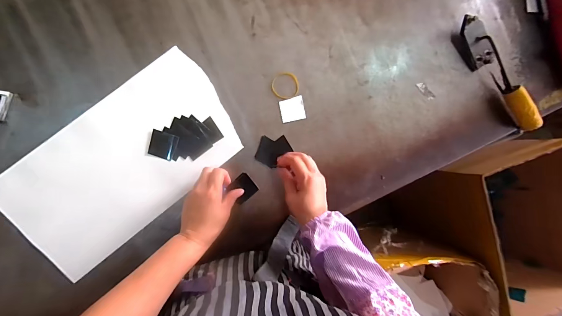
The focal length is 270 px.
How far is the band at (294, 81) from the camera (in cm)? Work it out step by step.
Endpoints: (270, 86), (299, 86)
Actual size ≈ 5.3 cm
Size in pixels = 299 − 270 = 29 px
Depth = focal length × actual size ÷ size in pixels = 270 × 5.3 ÷ 29 = 49.3 cm
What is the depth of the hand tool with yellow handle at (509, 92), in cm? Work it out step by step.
Endpoints: (464, 15), (537, 129)
Actual size ≈ 27.9 cm
Size in pixels = √((537 − 464)² + (129 − 15)²) = 135 px
Depth = focal length × actual size ÷ size in pixels = 270 × 27.9 ÷ 135 = 55.8 cm
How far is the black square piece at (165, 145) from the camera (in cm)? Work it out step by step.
Endpoints: (148, 148), (177, 156)
Actual size ≈ 5.3 cm
Size in pixels = √((177 − 148)² + (156 − 148)²) = 30 px
Depth = focal length × actual size ÷ size in pixels = 270 × 5.3 ÷ 30 = 47.7 cm
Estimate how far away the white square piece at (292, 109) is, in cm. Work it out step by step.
Endpoints: (280, 111), (304, 106)
Actual size ≈ 4.7 cm
Size in pixels = √((304 − 280)² + (111 − 106)²) = 25 px
Depth = focal length × actual size ÷ size in pixels = 270 × 4.7 ÷ 25 = 50.8 cm
